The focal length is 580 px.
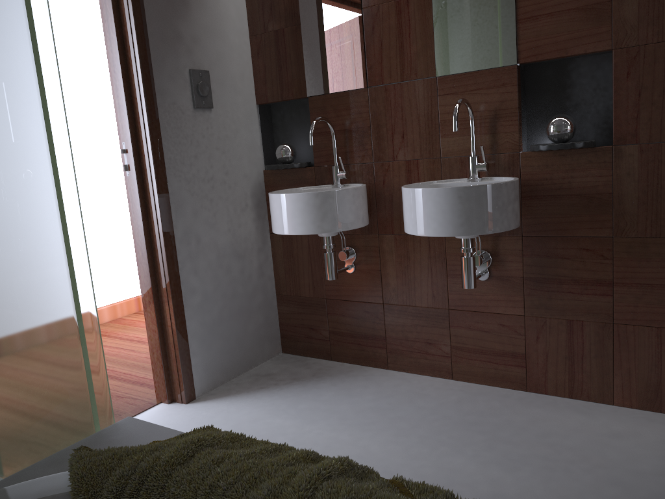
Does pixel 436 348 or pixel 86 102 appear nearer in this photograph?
pixel 436 348

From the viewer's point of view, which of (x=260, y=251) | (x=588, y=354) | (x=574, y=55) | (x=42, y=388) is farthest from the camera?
(x=260, y=251)

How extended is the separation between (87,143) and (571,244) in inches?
121

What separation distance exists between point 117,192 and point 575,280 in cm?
307

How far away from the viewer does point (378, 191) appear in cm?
252

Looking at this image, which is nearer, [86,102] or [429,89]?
[429,89]

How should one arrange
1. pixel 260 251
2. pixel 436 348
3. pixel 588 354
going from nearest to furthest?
pixel 588 354 < pixel 436 348 < pixel 260 251

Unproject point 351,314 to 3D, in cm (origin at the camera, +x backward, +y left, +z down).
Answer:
(-273, -9, 31)

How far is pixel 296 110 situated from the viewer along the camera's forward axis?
9.26 ft

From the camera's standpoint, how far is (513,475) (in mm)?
1753

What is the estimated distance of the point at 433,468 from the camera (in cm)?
183

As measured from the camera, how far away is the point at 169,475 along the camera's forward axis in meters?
0.96

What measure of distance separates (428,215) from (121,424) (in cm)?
116

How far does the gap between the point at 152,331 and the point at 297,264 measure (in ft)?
2.50

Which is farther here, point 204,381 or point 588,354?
point 204,381

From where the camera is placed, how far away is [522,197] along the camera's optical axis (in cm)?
218

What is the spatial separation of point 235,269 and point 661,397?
1810 mm

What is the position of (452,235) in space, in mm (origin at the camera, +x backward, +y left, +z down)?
(-1929, -401, -47)

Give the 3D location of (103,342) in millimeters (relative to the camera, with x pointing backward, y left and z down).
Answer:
(-3461, 1376, 560)

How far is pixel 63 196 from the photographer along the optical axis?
3.97 feet

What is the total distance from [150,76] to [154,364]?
121cm

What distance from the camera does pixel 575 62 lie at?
210 centimetres

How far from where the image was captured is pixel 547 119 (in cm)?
219
